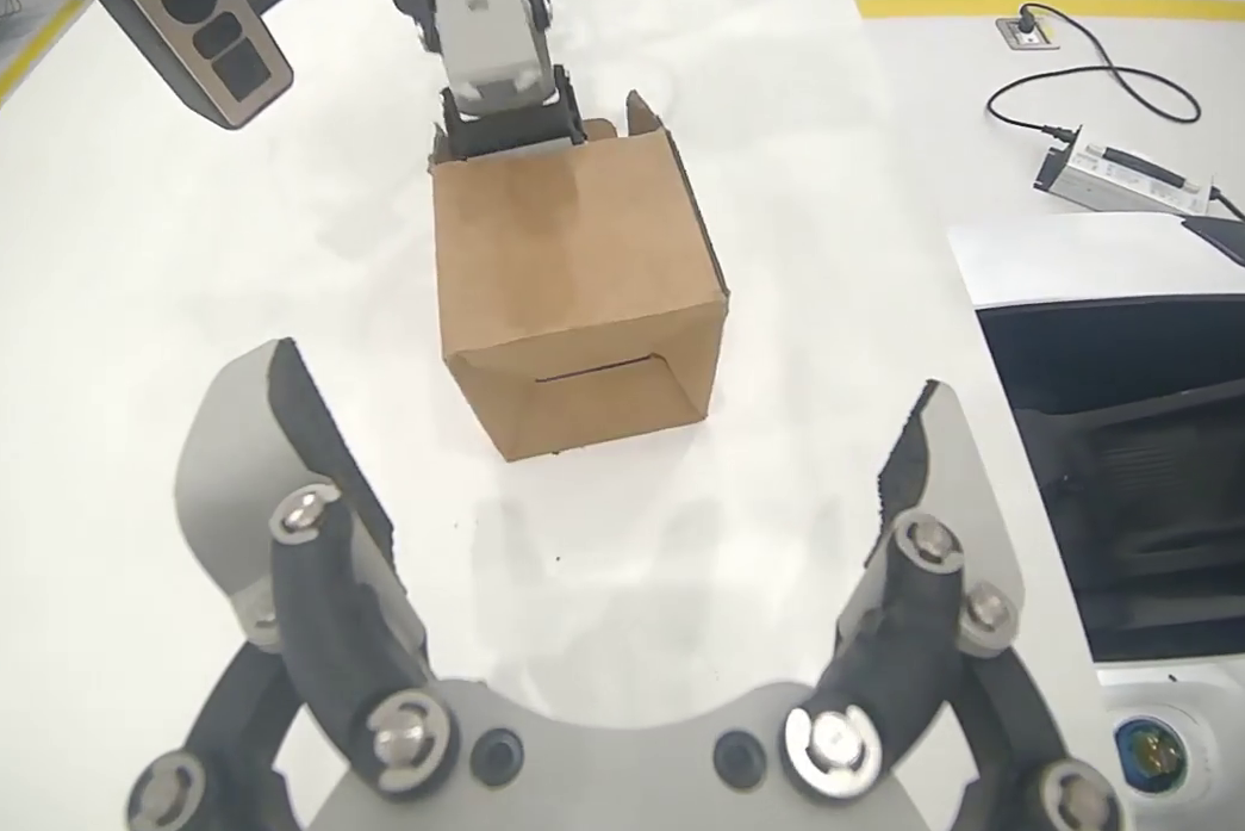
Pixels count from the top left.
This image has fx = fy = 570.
the cardboard how wide
Answer in cm.
Answer: 8.3 cm
What is the depth value of the cardboard? Answer in cm.
Answer: 16.4 cm
